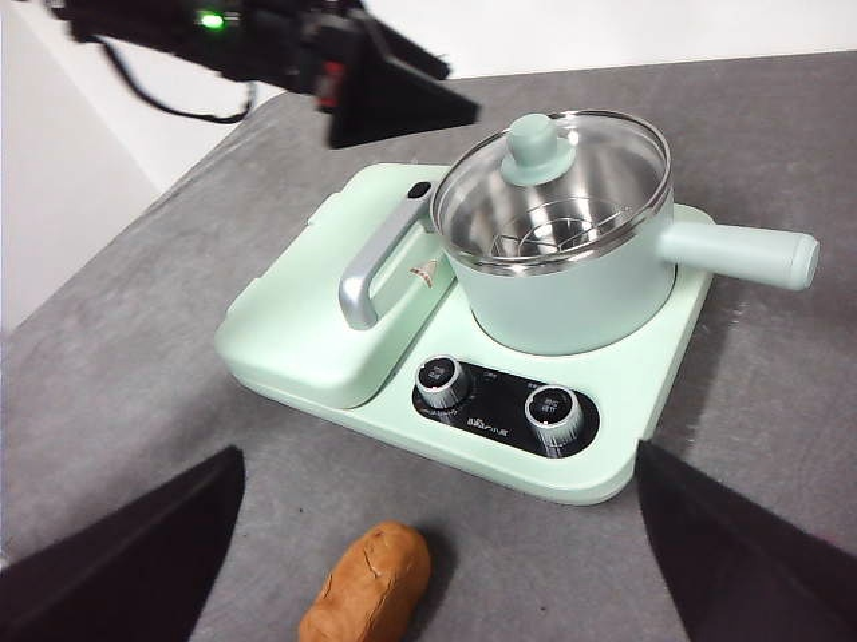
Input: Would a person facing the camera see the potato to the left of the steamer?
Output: no
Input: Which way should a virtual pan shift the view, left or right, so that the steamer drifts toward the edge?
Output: left
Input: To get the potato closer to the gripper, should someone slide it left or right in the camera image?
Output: right
